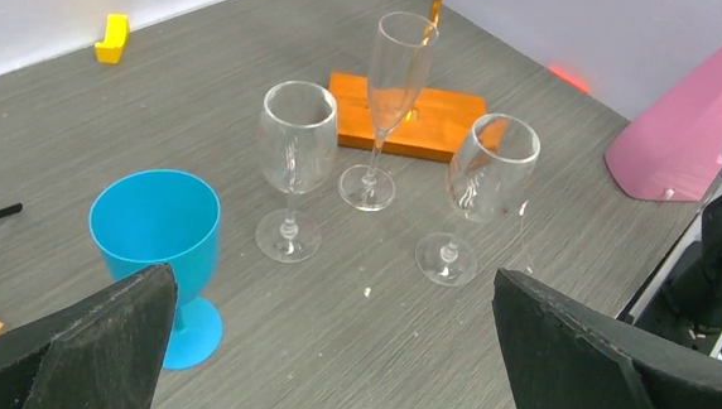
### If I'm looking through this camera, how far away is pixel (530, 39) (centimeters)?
90.0

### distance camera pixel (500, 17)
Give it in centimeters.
91.8

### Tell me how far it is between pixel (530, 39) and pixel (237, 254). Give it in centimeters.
62.2

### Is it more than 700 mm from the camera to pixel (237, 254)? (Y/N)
N

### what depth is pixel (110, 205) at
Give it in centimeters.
37.4

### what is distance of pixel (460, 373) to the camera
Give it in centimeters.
50.7

